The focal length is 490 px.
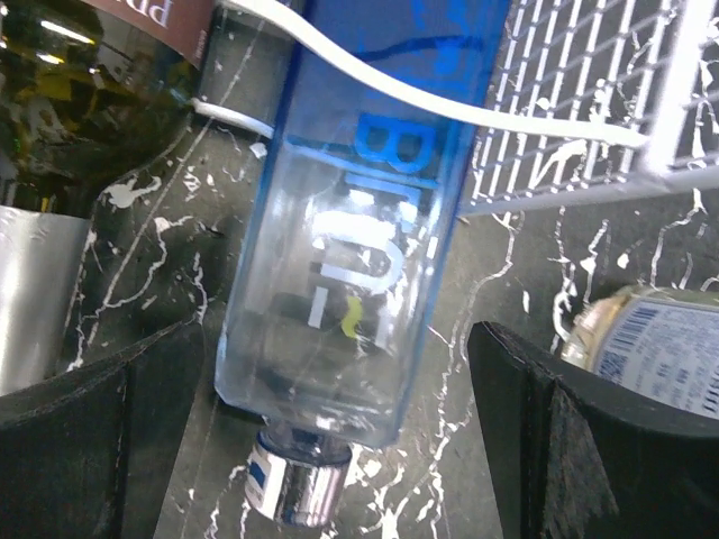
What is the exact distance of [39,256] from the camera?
0.138 meters

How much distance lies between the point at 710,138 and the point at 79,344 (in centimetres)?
32.2

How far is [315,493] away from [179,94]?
0.437ft

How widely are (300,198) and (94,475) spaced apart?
0.084 meters

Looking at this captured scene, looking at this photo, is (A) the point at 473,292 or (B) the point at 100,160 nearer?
(B) the point at 100,160

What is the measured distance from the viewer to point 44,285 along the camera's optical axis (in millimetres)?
141

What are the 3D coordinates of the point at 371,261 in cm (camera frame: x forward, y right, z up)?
(14.1, 0.3, 0.2)

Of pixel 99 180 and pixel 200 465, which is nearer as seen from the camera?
pixel 99 180

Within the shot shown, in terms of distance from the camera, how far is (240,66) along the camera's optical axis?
19.8 centimetres

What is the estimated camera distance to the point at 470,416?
234 mm

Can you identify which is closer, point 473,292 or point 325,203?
point 325,203

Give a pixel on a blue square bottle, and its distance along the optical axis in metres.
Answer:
[357,248], 0.141 metres

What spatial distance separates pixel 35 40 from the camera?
12.3 centimetres

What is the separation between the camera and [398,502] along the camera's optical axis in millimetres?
228

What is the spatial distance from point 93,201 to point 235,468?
4.93 inches

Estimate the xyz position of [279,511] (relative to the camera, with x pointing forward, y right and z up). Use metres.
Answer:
(0.158, -0.026, -0.079)

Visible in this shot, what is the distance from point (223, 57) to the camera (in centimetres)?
19.6

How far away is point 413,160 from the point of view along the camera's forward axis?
0.455 ft
